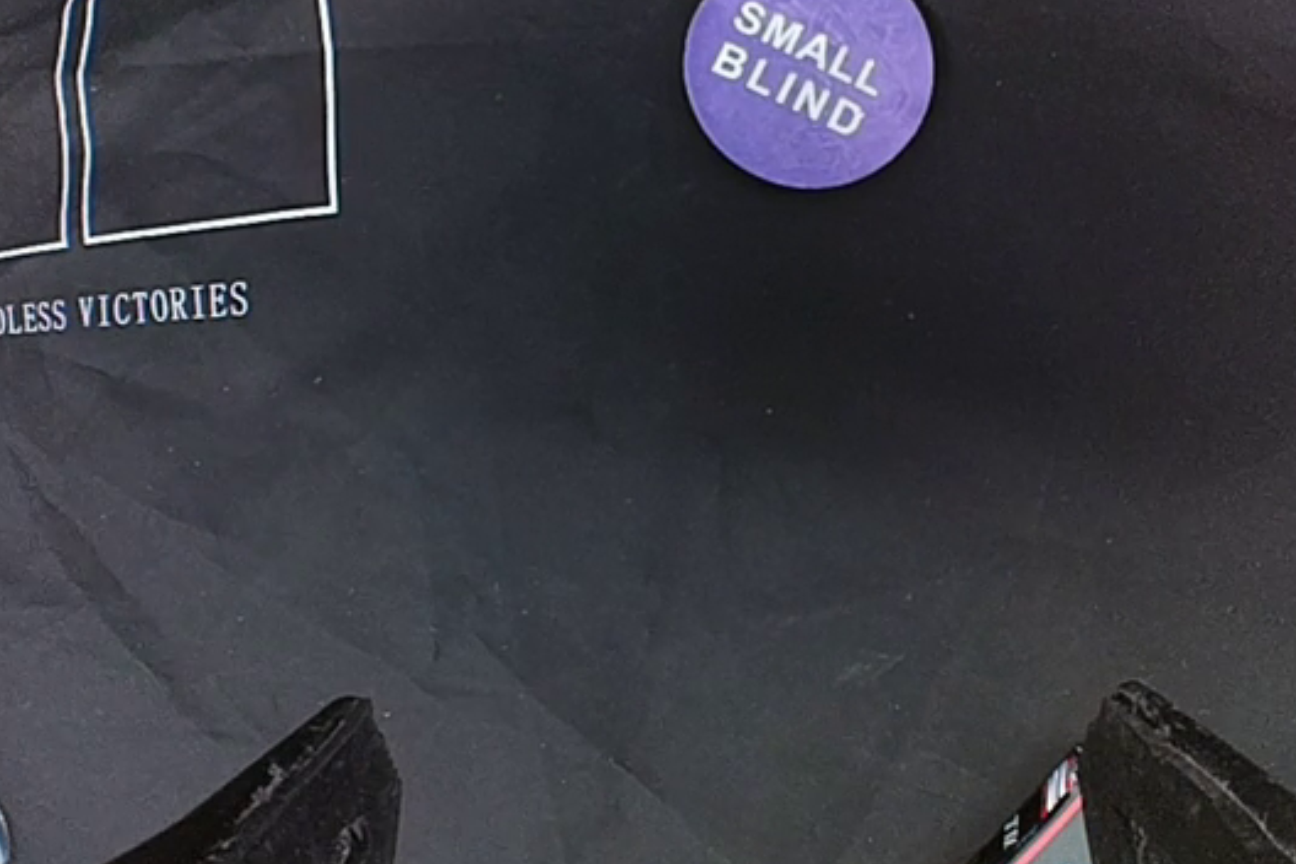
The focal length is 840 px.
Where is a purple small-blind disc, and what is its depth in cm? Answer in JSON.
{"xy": [808, 45], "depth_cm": 15.0}
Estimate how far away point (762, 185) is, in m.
0.16
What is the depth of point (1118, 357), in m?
0.16
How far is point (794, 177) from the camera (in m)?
0.15
